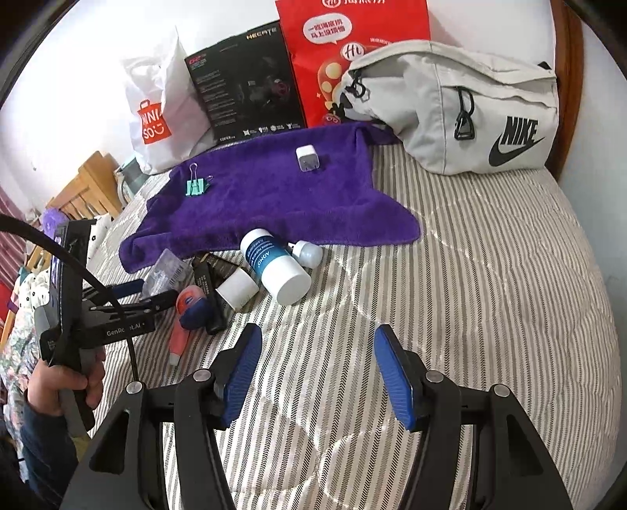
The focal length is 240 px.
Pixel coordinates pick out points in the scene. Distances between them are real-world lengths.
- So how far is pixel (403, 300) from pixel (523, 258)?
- 15.3 cm.
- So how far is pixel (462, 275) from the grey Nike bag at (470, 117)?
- 18.3 cm.
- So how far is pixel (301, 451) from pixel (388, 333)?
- 11.9 cm.
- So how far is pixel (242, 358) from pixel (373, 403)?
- 11.5 cm.
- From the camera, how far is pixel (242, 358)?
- 8.7 cm.
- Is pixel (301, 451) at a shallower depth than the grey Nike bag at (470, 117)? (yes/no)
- Yes.
